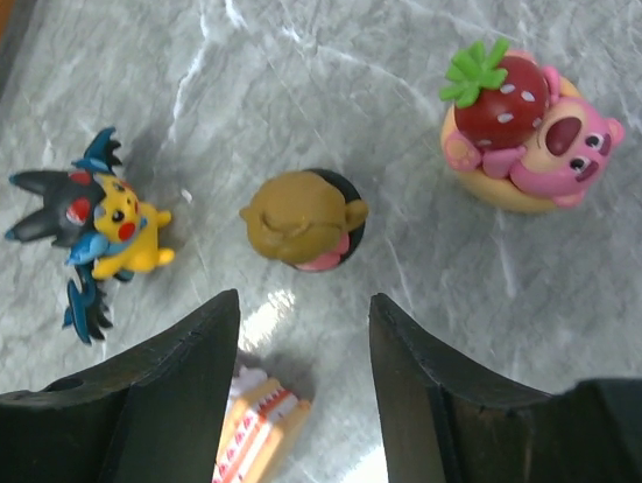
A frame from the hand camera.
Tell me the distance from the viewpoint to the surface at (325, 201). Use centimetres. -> Roughly 16.0 cm.
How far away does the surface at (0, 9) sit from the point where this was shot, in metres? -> Roughly 0.222 m.
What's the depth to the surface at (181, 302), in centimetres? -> Roughly 22.3 cm.
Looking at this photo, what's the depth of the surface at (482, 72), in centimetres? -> Roughly 14.6 cm.
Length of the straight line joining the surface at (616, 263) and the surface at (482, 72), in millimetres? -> Roughly 102 mm.
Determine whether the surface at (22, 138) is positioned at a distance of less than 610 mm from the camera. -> Yes.
